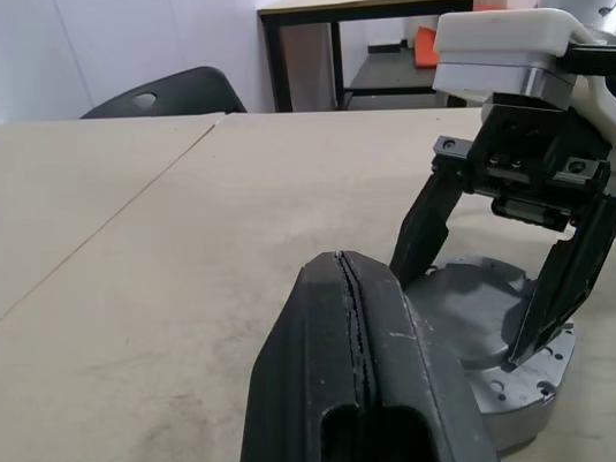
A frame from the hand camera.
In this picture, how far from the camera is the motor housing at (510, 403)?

6.3 in

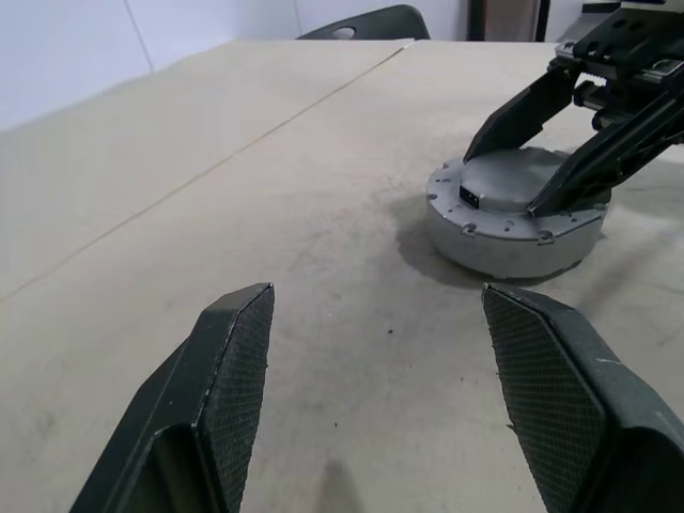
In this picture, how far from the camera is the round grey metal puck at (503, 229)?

7.8 in

